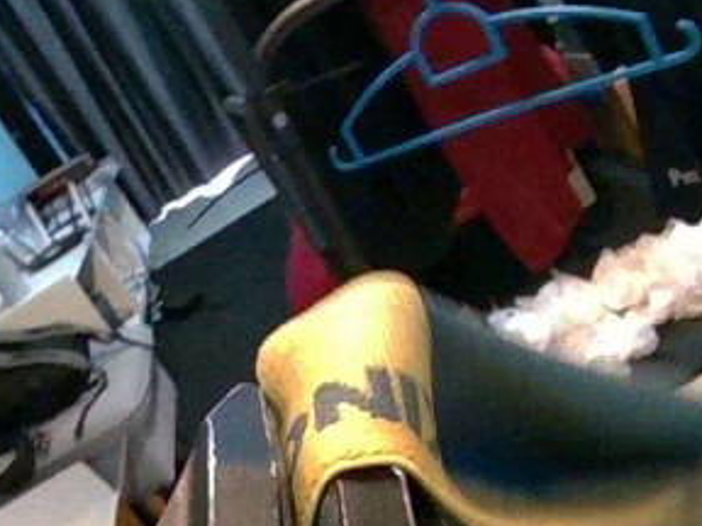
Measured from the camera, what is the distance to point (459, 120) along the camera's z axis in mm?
878

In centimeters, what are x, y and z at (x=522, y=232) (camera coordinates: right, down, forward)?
(16.2, -3.0, 98.3)

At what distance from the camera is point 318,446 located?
0.269 feet

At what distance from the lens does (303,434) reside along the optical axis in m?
0.084

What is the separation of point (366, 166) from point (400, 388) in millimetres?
825

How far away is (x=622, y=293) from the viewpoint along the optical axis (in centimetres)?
167.2

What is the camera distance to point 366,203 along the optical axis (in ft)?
2.892

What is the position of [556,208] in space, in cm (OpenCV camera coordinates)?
(19.0, -5.2, 96.2)

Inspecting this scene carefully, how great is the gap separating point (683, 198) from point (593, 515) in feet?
2.968

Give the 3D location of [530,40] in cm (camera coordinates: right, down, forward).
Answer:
(14.5, -18.5, 84.9)

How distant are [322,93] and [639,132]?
1.032 ft

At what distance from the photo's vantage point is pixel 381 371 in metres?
0.091

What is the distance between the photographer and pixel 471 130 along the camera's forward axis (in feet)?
3.041

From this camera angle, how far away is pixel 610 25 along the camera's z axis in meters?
0.800

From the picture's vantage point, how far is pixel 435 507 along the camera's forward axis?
8.0 centimetres
